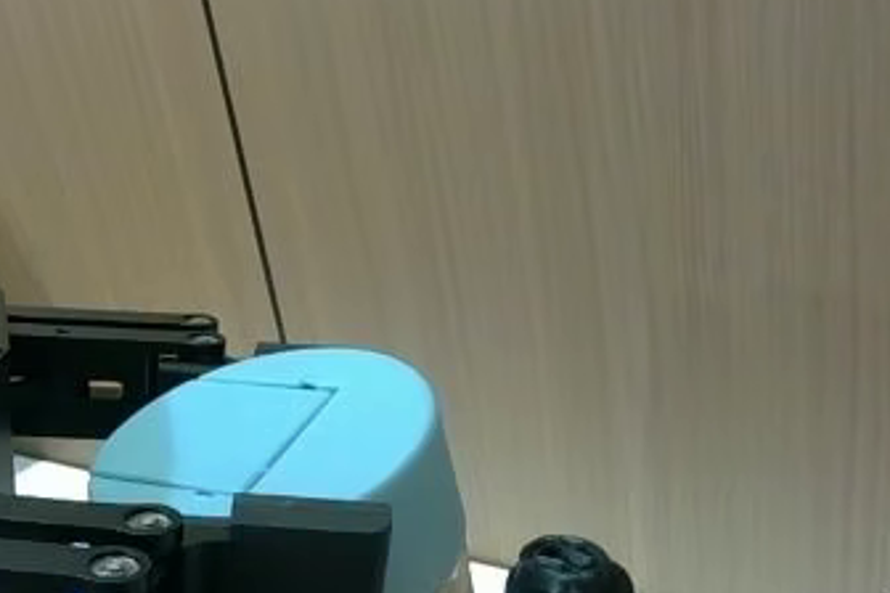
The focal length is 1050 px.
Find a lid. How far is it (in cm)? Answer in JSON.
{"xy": [303, 422], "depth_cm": 14.3}
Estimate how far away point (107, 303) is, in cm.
74.5
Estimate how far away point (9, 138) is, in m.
0.726
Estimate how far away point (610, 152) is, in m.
0.466
